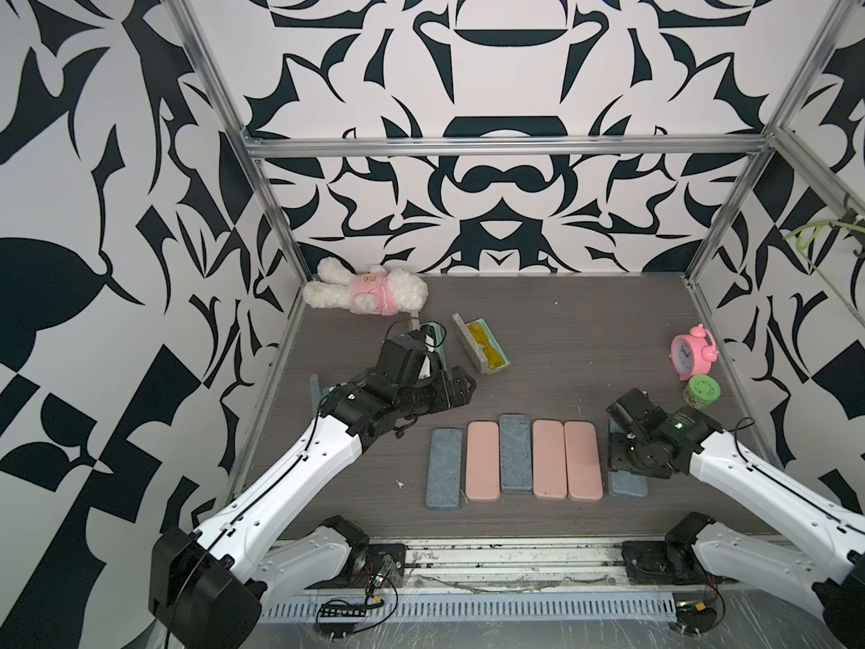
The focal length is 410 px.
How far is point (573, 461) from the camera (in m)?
0.852
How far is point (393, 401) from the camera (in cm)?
58.0
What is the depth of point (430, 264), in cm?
124.6
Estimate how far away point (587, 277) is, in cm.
122.3
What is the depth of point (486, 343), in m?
1.045
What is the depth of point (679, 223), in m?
1.139
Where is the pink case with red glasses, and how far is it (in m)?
(481, 437), 0.877 m
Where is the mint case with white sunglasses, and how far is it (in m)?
(515, 430), 0.888 m
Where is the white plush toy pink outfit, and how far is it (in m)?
(391, 291), 1.071 m
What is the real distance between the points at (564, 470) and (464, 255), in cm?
66.1
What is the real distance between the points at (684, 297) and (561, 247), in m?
0.392
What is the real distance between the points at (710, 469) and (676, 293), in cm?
80.7
